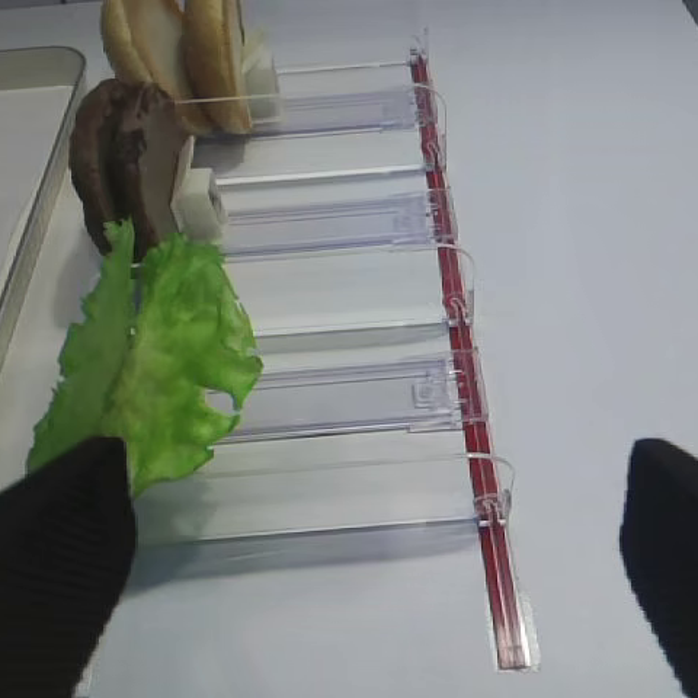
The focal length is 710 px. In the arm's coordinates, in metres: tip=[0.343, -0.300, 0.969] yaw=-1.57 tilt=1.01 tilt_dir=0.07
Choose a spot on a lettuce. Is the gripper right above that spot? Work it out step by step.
Lettuce: at (138, 370)
Going straight down, the gripper lands at: (425, 668)
Gap right in the image ≈ -0.104 m
Gap up in the image ≈ 0.095 m
Image right, in the arm's axes = (cos(yaw), sin(yaw)) = (cos(-1.57), sin(-1.57)) = (0.001, -1.000)
Image up, in the arm's axes = (-sin(yaw), cos(yaw)) = (1.000, 0.001)
Move = gap right × image right + gap up × image up = -0.104 × (0.001, -1.000) + 0.095 × (1.000, 0.001) = (0.095, 0.104) m
Goal = tip + move = (0.343, -0.300) + (0.095, 0.104) = (0.438, -0.196) m
Distance to move = √(0.095² + 0.104²) = 0.141 m
Lined up (within 0.02 m)? 0.141 ≥ 0.02, so no
